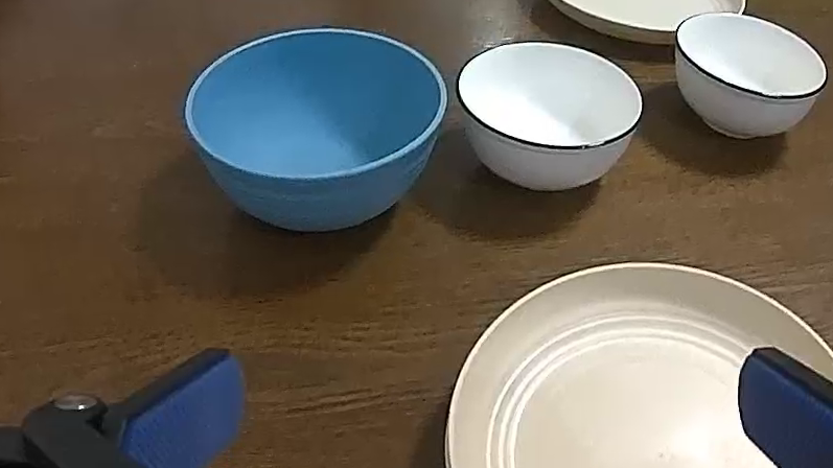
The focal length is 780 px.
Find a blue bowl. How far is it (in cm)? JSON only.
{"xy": [315, 130], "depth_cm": 49.6}
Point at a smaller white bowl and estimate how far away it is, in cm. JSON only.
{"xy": [552, 115], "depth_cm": 52.6}
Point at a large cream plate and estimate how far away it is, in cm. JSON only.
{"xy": [593, 436], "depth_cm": 34.9}
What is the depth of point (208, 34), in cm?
61.2
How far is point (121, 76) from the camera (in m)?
0.560
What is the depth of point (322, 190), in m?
0.387
